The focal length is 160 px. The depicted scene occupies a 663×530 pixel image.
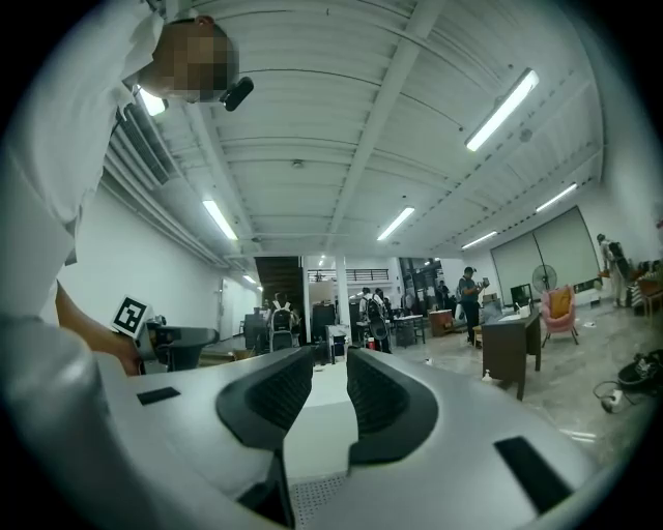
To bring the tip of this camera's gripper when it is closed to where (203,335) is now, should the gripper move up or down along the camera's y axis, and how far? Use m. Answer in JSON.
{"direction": "down", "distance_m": 0.058}

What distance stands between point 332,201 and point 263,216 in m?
1.343

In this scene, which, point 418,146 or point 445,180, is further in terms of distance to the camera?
point 445,180

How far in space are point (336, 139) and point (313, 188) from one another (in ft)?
2.837

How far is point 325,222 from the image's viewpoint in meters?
3.133

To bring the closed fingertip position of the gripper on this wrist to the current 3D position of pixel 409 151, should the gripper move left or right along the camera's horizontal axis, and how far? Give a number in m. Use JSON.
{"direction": "right", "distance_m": 1.013}

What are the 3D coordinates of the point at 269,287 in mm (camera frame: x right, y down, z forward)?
(-1884, 525, 4575)

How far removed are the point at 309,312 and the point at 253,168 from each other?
130.89 inches

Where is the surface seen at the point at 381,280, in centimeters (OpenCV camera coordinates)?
(153.8, 30.4, 465.0)

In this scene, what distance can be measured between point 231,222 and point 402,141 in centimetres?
318.8

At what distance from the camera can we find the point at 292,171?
1888mm

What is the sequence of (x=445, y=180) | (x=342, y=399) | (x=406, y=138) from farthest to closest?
(x=445, y=180)
(x=406, y=138)
(x=342, y=399)

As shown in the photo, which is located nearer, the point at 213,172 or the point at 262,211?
the point at 213,172

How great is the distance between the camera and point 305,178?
2.035 m

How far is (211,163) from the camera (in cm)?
133.5

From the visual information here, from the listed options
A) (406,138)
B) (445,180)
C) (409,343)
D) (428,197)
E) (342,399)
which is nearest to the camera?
(342,399)

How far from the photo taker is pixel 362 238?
390.4cm

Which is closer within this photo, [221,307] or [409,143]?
[409,143]

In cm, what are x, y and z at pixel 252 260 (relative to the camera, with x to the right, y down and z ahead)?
(-239.8, -29.7, 442.6)

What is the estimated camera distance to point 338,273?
406.6cm

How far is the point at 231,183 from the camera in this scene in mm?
1783

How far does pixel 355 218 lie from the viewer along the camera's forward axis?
10.110 feet

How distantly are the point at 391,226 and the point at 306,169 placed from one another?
1.779 m

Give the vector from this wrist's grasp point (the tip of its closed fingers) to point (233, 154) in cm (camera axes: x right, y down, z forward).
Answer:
(-119.8, -147.6, 137.0)

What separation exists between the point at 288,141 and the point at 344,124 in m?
0.652

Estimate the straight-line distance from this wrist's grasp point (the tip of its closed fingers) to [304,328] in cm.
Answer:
411.9

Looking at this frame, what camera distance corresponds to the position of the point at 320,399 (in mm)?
773
